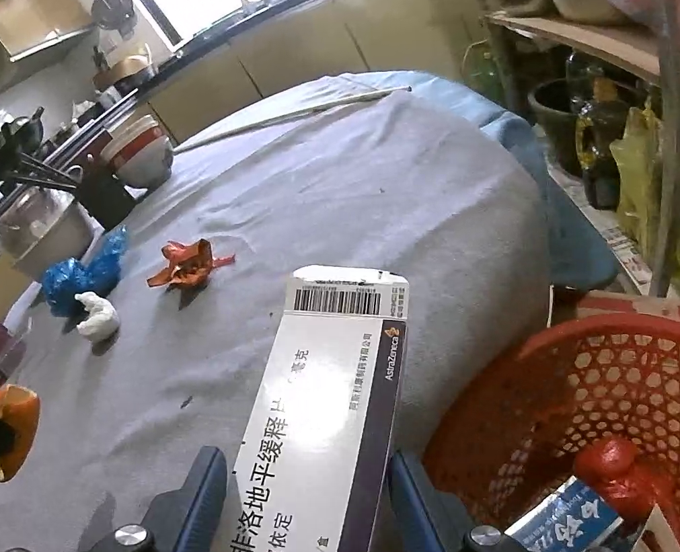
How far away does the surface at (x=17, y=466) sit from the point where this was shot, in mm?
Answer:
Estimated at 149 millimetres.
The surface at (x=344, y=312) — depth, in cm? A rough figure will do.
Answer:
I'd say 14 centimetres.
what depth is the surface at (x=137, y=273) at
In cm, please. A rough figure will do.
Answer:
Maybe 42 centimetres.
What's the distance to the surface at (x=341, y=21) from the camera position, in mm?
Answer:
1337 millimetres or so.
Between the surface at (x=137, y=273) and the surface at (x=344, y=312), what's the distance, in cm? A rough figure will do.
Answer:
36 centimetres
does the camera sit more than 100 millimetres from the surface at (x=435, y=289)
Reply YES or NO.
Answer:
YES
